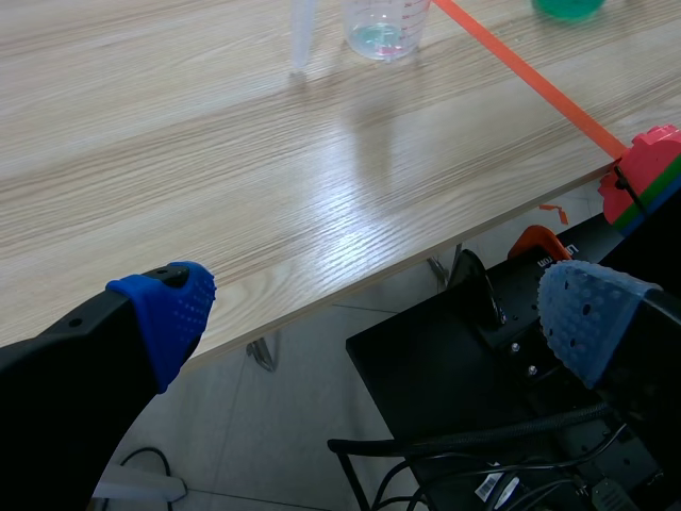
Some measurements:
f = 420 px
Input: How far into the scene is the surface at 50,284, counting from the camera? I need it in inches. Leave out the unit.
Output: 10.9
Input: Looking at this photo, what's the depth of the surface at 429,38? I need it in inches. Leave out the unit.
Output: 16.4
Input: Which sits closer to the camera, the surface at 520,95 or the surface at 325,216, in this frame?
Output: surface at 325,216
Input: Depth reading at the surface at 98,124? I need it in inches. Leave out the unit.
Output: 13.9
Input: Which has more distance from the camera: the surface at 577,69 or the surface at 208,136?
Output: surface at 577,69
